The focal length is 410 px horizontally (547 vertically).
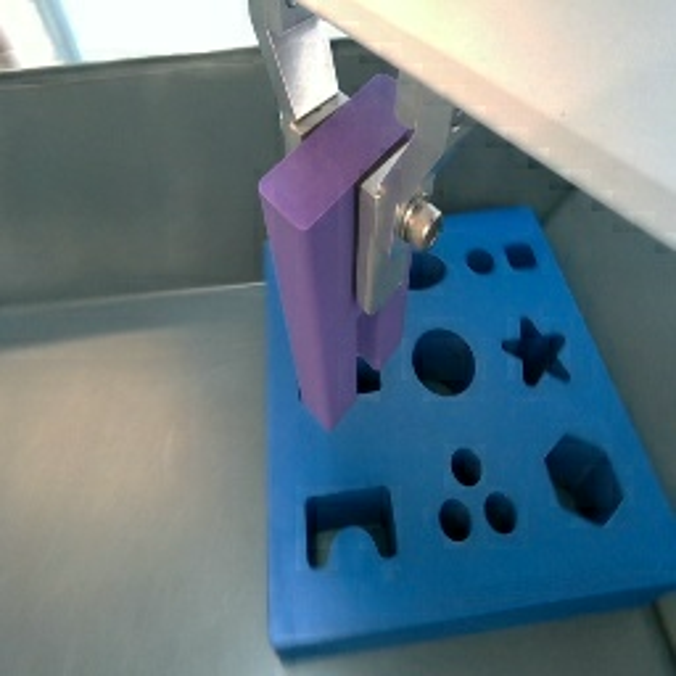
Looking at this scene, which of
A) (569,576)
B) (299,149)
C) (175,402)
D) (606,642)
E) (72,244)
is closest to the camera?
(299,149)

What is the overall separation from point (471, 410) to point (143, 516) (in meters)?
0.234

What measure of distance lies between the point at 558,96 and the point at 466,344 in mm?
241

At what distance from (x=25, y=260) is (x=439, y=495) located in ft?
1.249

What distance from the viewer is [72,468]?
0.312 metres

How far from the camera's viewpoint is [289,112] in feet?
0.439

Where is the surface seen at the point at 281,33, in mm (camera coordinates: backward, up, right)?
(-121, 67, -14)

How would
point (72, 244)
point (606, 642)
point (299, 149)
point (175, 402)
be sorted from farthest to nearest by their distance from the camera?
point (72, 244)
point (175, 402)
point (606, 642)
point (299, 149)

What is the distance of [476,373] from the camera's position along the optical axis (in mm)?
279

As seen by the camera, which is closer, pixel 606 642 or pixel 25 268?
pixel 606 642

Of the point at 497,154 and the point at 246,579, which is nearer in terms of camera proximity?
the point at 246,579

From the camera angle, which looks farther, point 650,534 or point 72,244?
point 72,244

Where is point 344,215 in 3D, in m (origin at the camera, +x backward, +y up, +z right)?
(-0.126, 0.028, 0.004)

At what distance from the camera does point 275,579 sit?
8.80 inches

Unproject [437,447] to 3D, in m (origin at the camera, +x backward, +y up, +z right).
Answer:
(-0.255, -0.051, 0.066)

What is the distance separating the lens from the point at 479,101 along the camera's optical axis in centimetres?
6.9

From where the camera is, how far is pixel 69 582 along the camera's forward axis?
0.274 metres

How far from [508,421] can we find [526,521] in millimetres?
48

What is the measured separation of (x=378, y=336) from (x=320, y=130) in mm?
81

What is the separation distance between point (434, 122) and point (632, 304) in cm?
27.9

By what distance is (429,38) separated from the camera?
0.233 feet

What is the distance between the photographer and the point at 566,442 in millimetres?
259

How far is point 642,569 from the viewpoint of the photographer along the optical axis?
0.219 m
